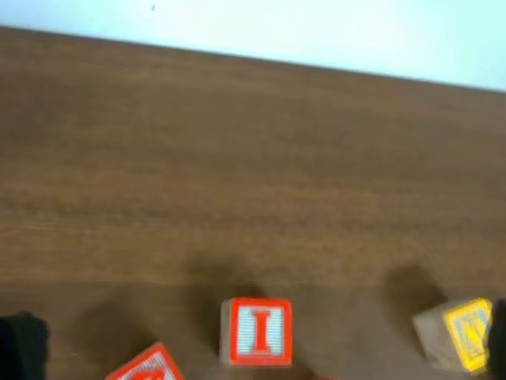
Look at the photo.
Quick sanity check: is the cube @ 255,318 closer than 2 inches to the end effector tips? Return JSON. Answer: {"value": false}
